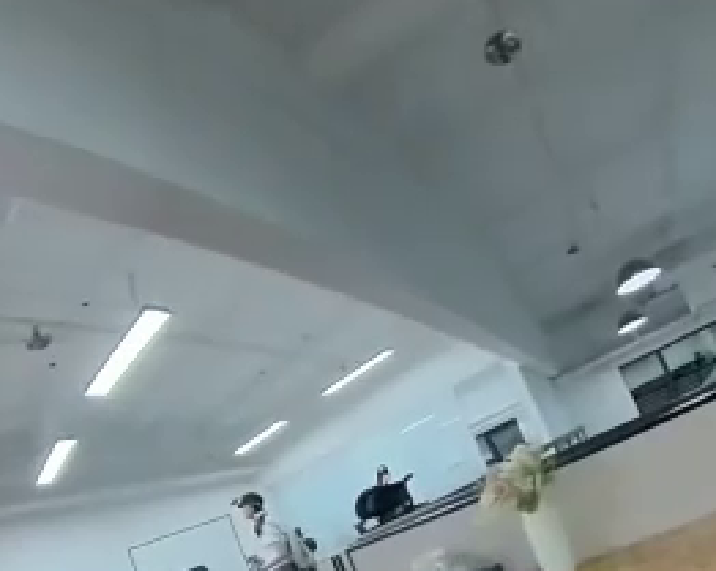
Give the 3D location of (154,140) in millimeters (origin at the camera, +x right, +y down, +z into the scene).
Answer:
(-637, -473, 1331)

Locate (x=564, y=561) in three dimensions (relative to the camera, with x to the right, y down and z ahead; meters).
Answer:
(0.419, 0.560, 0.645)

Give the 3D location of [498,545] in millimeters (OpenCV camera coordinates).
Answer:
(309, 586, 771)

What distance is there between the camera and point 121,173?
118.2 centimetres

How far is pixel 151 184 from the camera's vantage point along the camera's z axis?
1257mm

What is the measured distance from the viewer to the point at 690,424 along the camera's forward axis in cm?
63.5

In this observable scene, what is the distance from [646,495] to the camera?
639 millimetres

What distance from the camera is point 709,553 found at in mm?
409

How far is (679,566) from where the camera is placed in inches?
16.72

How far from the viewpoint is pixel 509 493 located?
69.8cm

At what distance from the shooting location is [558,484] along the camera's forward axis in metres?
0.752

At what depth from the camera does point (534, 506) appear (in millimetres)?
708
